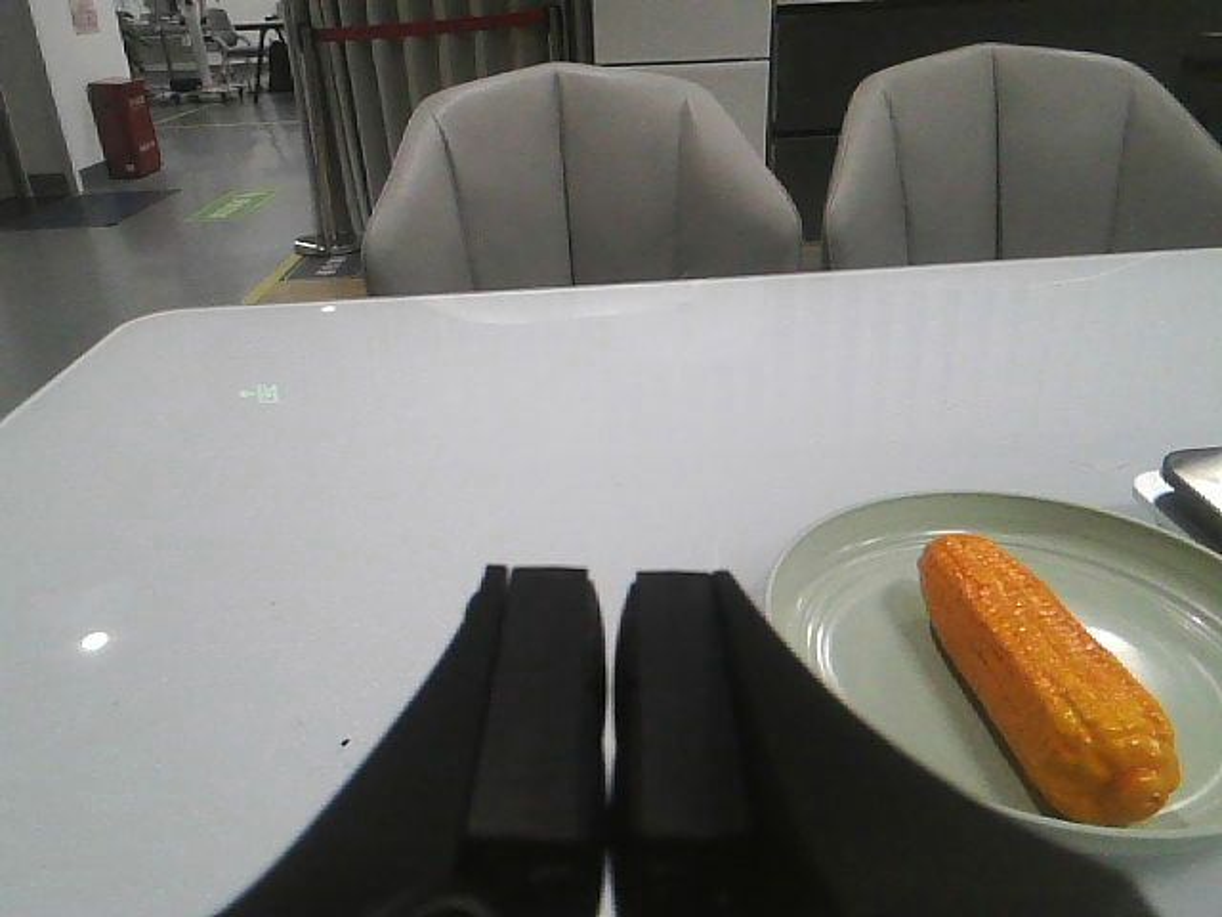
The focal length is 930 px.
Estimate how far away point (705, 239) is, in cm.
108.2
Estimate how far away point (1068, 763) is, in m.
0.28
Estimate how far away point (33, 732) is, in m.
0.36
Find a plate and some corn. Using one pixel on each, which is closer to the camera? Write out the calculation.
Plate: at (846, 602), depth: about 39.4 cm
Corn: at (1089, 736), depth: about 28.1 cm
Comparison: 28.1 < 39.4
Answer: corn
